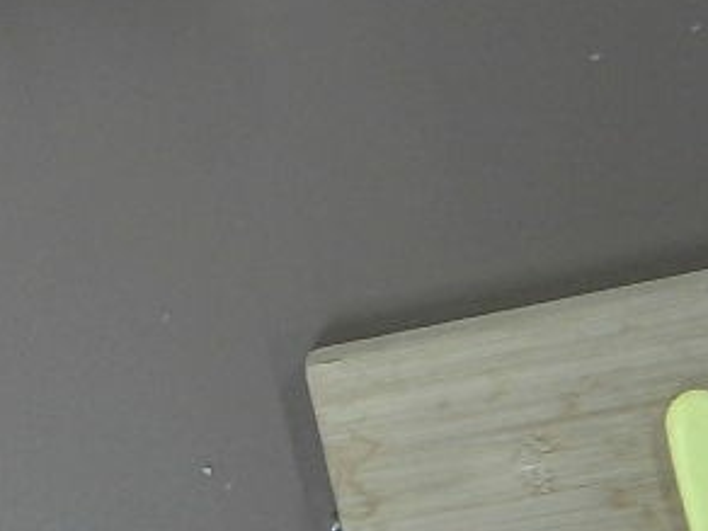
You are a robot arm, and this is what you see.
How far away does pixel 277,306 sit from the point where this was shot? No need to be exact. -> ~16 inches
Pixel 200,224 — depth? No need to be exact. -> ~16 inches
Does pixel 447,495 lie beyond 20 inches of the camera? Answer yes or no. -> No
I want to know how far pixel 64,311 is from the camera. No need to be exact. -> ~16 inches
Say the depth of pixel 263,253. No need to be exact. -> ~16 inches
